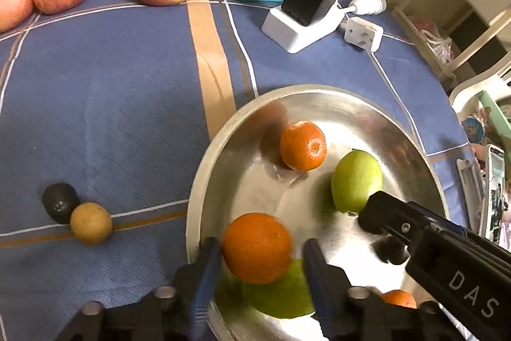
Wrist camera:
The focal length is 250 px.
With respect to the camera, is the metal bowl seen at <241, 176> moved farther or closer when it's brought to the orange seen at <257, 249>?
closer
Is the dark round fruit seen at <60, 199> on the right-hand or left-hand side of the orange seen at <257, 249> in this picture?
left
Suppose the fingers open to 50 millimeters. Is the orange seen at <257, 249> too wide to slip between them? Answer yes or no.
no
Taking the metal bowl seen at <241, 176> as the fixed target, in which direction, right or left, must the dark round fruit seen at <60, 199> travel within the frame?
right
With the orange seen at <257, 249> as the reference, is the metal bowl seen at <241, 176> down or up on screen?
up
